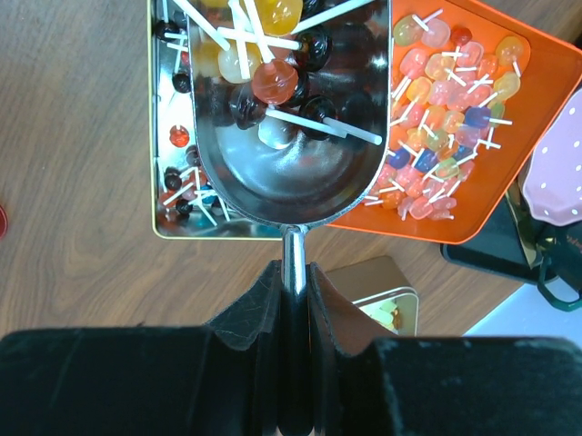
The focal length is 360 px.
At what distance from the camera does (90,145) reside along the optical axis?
0.273 m

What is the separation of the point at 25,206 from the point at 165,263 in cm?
12.3

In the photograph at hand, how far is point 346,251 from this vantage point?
402 mm

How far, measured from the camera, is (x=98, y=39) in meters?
0.237

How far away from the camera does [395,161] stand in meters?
0.336

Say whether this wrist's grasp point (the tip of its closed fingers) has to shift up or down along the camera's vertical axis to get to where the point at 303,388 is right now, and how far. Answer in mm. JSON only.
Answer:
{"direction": "down", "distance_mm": 26}

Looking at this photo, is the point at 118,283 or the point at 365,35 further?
the point at 118,283

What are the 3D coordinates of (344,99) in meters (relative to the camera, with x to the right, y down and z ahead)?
(0.015, -0.041, 0.117)

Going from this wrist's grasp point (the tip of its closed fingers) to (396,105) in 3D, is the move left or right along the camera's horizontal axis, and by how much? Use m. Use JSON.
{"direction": "right", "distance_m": 0.087}

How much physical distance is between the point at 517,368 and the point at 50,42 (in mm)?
300

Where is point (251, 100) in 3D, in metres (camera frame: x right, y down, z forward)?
(-0.015, -0.039, 0.113)

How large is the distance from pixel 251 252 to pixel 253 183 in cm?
26.1

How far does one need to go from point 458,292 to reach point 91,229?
0.457m

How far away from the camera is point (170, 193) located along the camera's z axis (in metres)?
0.297

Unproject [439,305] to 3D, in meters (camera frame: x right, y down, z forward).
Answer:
(0.201, 0.116, 0.505)

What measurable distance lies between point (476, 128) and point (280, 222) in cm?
29.0

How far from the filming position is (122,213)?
31.1 cm

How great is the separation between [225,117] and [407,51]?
0.232m

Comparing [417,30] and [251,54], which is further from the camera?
[417,30]

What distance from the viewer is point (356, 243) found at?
1.308 ft

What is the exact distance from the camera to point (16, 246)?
0.304 meters

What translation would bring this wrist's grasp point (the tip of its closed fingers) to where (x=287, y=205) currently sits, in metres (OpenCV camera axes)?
(-0.002, -0.024, -0.033)

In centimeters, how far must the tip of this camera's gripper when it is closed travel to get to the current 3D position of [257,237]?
17.5

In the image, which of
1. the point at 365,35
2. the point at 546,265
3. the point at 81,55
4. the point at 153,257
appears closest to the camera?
the point at 365,35

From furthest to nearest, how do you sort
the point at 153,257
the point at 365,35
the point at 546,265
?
the point at 546,265 → the point at 153,257 → the point at 365,35

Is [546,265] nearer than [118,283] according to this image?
No

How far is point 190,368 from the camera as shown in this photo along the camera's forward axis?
0.035 meters
